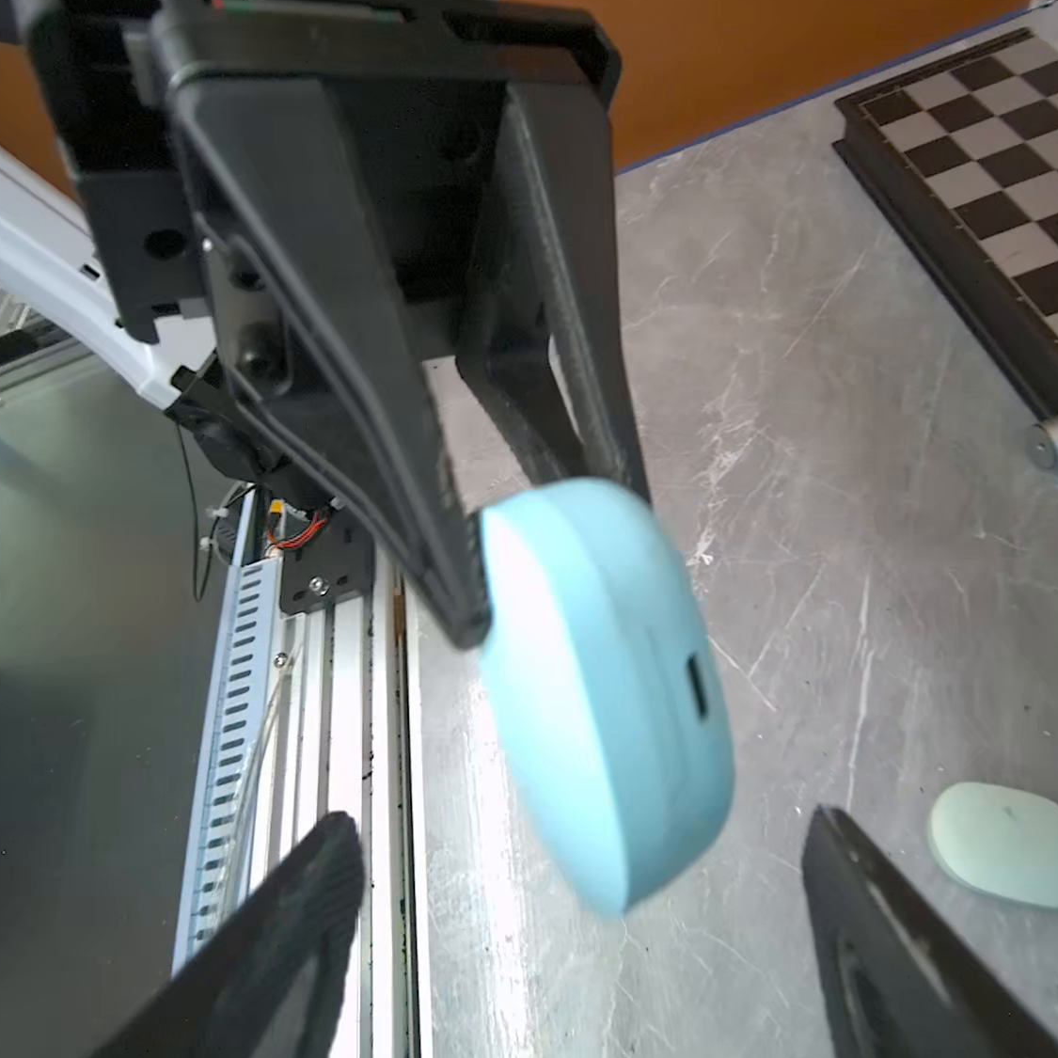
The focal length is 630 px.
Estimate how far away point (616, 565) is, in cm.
8.3
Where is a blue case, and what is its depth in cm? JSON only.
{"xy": [599, 668], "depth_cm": 7.7}
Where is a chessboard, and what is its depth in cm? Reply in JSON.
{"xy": [1007, 162], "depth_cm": 44.3}
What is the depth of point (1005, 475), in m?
0.370
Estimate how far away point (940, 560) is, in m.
0.355
